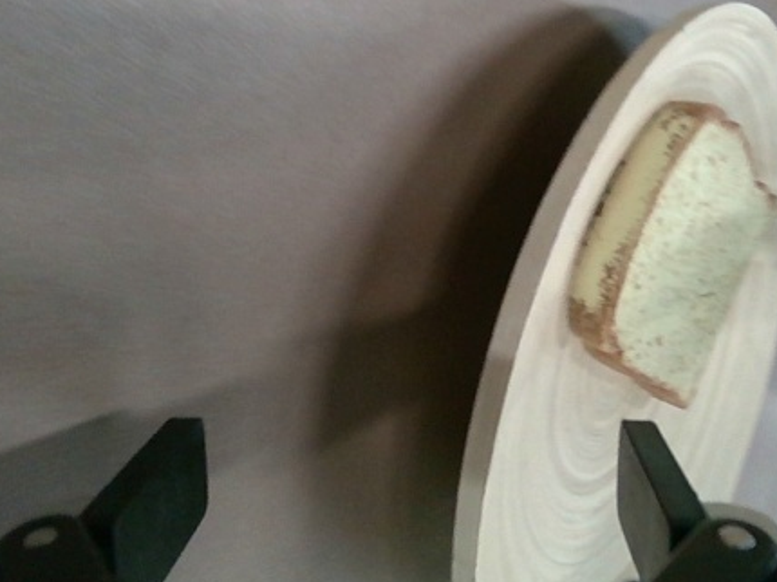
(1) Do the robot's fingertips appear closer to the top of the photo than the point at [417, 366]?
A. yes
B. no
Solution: B
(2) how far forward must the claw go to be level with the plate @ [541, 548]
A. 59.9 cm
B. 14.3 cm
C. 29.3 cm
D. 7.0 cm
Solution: D
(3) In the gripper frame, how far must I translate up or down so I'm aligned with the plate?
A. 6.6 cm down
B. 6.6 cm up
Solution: A
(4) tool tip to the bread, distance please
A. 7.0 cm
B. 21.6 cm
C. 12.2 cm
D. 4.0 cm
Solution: C
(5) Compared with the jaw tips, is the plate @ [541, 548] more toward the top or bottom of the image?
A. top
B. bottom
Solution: B
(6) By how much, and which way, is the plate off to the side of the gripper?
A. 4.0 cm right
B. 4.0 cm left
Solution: A
